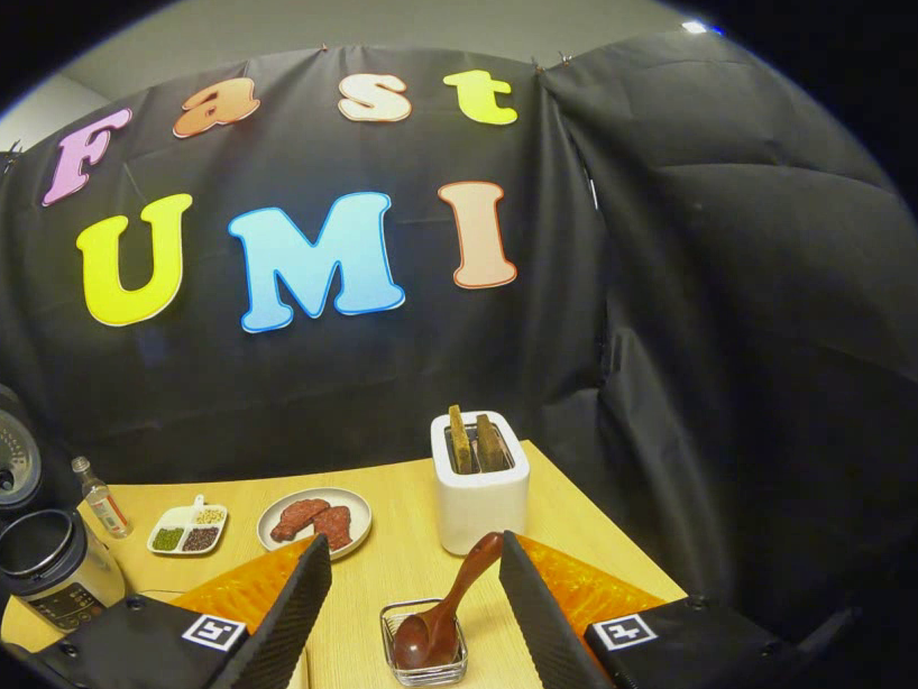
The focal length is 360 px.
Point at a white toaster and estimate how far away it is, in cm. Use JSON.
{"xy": [482, 489], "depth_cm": 42.7}
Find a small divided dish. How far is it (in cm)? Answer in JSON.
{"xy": [189, 527], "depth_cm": 53.0}
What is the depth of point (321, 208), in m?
0.67
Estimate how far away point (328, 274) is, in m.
0.72
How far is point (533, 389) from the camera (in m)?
0.94
